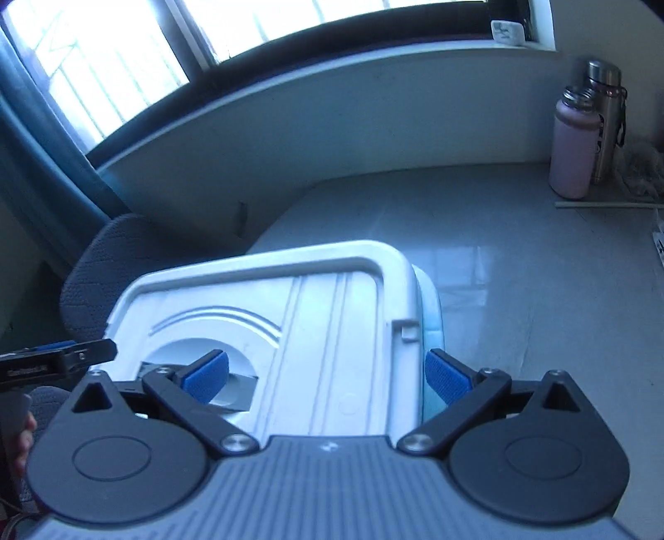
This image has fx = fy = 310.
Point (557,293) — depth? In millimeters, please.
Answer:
Approx. 327 millimeters.
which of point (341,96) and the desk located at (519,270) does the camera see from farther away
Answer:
Point (341,96).
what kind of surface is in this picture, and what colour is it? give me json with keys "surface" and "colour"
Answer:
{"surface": "smooth, slightly shiny tabletop", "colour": "grey"}
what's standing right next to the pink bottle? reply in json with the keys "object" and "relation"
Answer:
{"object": "silver metal flask", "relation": "next to the pink bottle"}
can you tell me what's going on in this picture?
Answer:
a gripper with blue pads is facing a white plastic lid or bin at the edge of a grey table, with a couple of bottles further back and a window behind.
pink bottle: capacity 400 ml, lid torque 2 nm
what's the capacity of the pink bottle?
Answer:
400 ml
